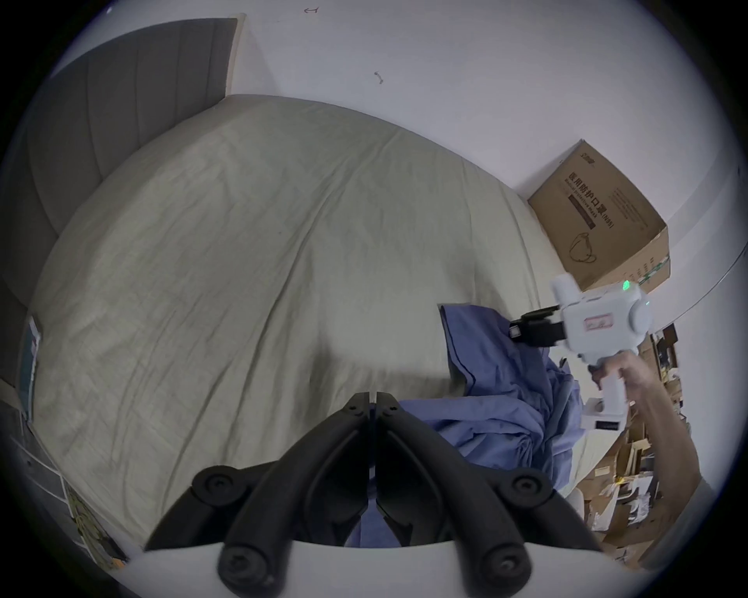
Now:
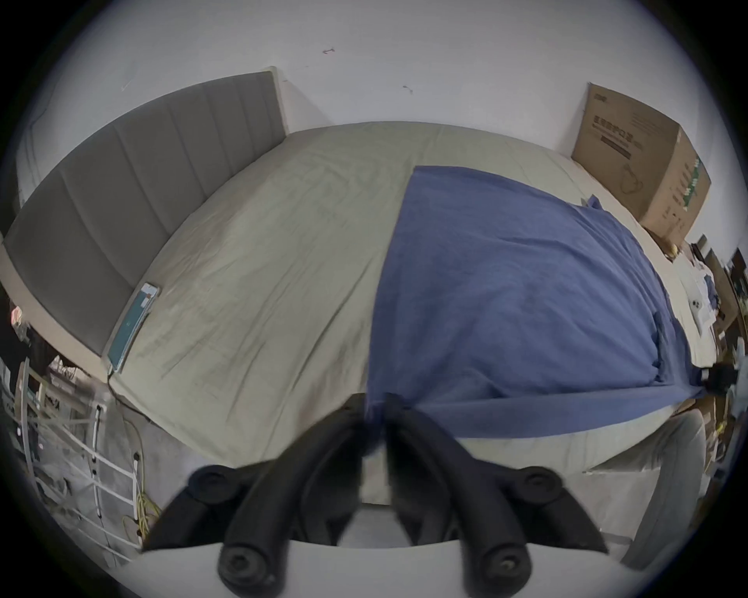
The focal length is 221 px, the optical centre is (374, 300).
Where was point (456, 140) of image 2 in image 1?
[406, 155]
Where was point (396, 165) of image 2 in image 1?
[308, 184]
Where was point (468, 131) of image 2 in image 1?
[426, 144]
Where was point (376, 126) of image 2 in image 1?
[323, 110]
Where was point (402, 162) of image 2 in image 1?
[319, 179]
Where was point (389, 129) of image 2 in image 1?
[334, 119]
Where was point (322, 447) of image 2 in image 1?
on the gripper
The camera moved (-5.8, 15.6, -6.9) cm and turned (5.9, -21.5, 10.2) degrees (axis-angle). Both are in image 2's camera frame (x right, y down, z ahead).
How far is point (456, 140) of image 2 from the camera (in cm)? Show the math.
Same point in image 1: (406, 155)
Lens distortion: too large to triangulate
Depth by eye ≈ 57.8 cm
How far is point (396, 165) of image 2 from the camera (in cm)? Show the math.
Same point in image 1: (308, 184)
Lens distortion: too large to triangulate
Depth by eye ≈ 43.5 cm
